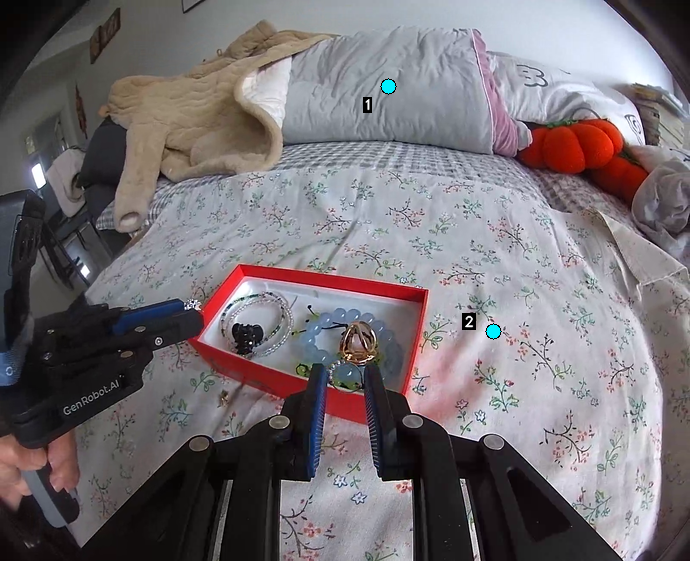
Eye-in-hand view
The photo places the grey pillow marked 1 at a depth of 19.2 inches.
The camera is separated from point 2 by 8.5 inches.
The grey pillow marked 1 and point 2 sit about 24.5 inches from each other.
